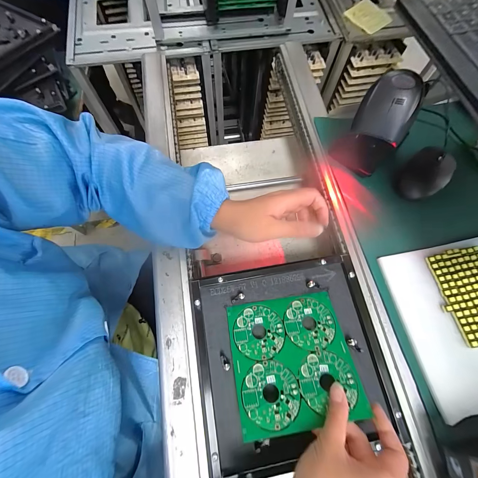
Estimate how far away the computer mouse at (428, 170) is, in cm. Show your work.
Edges: (401, 196), (448, 153)
Real size ~ 10.4 cm
Size in pixels = sqrt((448 - 401)**2 + (196 - 153)**2) = 64 px
Focal length ~ 230 px
Depth = focal length * real size / size in pixels = 230 * 10.4 / 64 = 37.4 cm
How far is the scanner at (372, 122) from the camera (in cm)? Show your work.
Edges: (415, 71), (350, 170)
Real size ~ 17.4 cm
Size in pixels = sqrt((415 - 350)**2 + (170 - 71)**2) = 118 px
Depth = focal length * real size / size in pixels = 230 * 17.4 / 118 = 33.9 cm
